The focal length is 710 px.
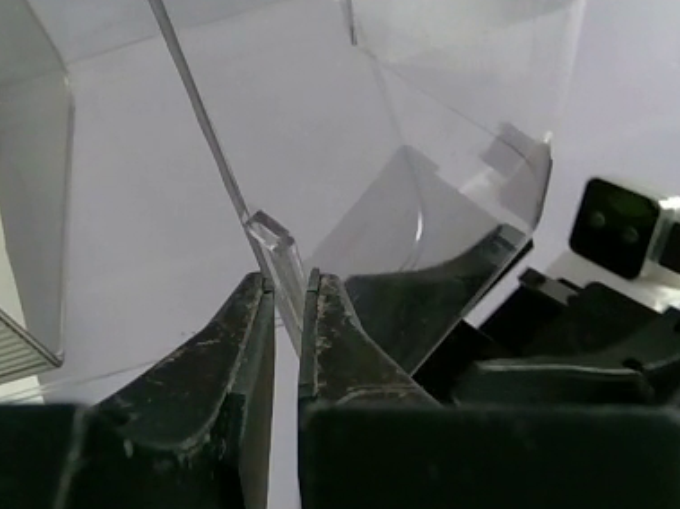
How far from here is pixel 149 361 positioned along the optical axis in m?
0.66

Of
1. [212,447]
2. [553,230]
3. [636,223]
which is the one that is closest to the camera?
[212,447]

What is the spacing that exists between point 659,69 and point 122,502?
2.542ft

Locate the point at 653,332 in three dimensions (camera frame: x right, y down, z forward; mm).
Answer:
(121, 30, 276)

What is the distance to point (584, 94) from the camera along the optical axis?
0.71 meters

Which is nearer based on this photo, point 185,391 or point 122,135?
point 185,391

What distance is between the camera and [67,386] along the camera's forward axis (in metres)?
0.66

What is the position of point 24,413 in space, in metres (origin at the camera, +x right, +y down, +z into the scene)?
(-0.019, 0.009, 0.041)

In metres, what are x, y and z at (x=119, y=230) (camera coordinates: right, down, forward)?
(-0.219, -0.024, 0.691)

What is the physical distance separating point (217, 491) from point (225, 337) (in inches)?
0.96

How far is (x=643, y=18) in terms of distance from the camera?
28.67 inches

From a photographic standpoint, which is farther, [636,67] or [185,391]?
[636,67]

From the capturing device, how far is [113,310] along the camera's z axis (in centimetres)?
67.5

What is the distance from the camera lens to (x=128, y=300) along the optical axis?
26.67 inches

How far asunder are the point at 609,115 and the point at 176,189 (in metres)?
0.44

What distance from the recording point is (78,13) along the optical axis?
64.9 cm

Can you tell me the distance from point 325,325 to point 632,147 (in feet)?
2.18

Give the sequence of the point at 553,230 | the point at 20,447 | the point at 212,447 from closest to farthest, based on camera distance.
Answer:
the point at 20,447 < the point at 212,447 < the point at 553,230

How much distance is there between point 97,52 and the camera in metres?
0.71

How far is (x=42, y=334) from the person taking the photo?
0.979ft

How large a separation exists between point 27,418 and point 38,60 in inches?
14.34

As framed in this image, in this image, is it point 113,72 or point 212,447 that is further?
point 113,72
